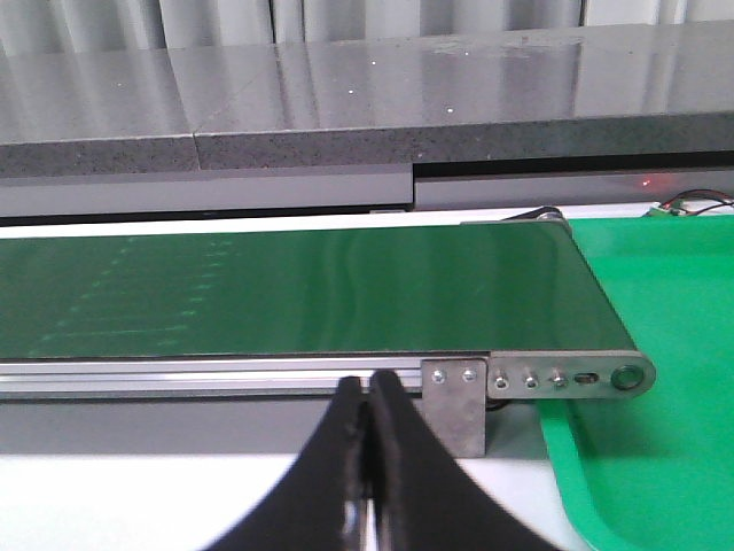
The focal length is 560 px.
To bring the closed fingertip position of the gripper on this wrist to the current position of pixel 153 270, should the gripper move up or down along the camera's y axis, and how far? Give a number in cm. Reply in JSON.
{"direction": "up", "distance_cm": 2.6}

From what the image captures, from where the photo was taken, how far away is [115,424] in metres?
0.359

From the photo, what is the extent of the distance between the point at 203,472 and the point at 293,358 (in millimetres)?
90

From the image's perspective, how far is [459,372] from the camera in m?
0.290

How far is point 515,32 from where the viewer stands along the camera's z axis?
1022 millimetres

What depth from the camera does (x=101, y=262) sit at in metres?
0.399

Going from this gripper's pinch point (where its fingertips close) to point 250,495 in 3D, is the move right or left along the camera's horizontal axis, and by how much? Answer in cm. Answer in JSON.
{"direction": "left", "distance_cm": 6.4}

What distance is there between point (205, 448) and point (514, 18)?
99.3 cm

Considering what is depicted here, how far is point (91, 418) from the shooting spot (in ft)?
1.197

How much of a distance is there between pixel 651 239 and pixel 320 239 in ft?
0.943

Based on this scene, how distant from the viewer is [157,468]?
1.070ft

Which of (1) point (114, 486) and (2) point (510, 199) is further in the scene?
(2) point (510, 199)

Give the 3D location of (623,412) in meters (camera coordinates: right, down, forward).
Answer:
(0.154, 0.089, 0.337)

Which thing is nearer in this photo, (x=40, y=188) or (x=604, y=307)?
(x=604, y=307)

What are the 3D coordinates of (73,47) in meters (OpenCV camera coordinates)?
(-0.568, -0.421, 1.120)

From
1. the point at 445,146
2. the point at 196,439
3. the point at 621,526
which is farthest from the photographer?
the point at 445,146

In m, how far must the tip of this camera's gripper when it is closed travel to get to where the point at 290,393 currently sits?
0.200

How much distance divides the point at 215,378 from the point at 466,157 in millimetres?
362

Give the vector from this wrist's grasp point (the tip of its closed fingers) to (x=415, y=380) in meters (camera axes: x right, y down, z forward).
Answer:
(0.025, 0.030, 0.180)

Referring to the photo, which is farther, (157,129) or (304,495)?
(157,129)

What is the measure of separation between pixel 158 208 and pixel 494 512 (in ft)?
2.004

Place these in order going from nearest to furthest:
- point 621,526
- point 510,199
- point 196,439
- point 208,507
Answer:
point 621,526 < point 208,507 < point 196,439 < point 510,199

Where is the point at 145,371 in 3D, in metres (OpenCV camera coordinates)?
(-0.117, 0.058, 0.304)

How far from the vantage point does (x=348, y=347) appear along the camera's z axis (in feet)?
0.983

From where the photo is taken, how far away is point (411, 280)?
0.354m

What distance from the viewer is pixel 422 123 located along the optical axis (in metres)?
0.563

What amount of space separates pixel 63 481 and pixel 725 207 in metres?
0.602
